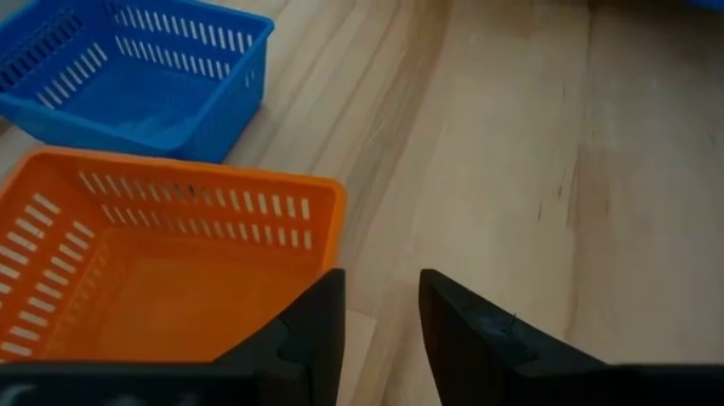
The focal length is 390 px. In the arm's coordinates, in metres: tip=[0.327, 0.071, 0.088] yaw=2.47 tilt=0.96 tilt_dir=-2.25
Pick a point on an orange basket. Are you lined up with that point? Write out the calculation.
Orange basket: pixel (138, 256)
Spot straight below the gripper: (373, 375)
Offset right in the image ≈ -0.128 m
Offset up in the image ≈ 0.062 m
Image right, in the arm's axes = (cos(yaw), sin(yaw)) = (cos(2.47), sin(2.47)) = (-0.783, 0.622)
Image up, in the arm's axes = (-sin(yaw), cos(yaw)) = (-0.622, -0.783)
Move = offset right × image right + offset up × image up = -0.128 × (-0.783, 0.622) + 0.062 × (-0.622, -0.783) = (0.062, -0.128) m
Target = tip + move = (0.327, 0.071) + (0.062, -0.128) = (0.389, -0.057) m
Length of the move = √(0.062² + (-0.128)²) = 0.142 m
Lined up (within 0.02 m)? 0.142 ≥ 0.02, so no
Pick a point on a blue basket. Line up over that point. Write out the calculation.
Blue basket: pixel (127, 76)
Spot straight below the gripper: (373, 375)
Offset right in the image ≈ -0.177 m
Offset up in the image ≈ 0.207 m
Image right, in the arm's axes = (cos(yaw), sin(yaw)) = (cos(2.47), sin(2.47)) = (-0.783, 0.622)
Image up, in the arm's axes = (-sin(yaw), cos(yaw)) = (-0.622, -0.783)
Move = offset right × image right + offset up × image up = -0.177 × (-0.783, 0.622) + 0.207 × (-0.622, -0.783) = (0.010, -0.272) m
Target = tip + move = (0.327, 0.071) + (0.010, -0.272) = (0.337, -0.201) m
Length of the move = √(0.010² + (-0.272)²) = 0.272 m
Already lined up (within 0.02 m)? 0.272 ≥ 0.02, so no
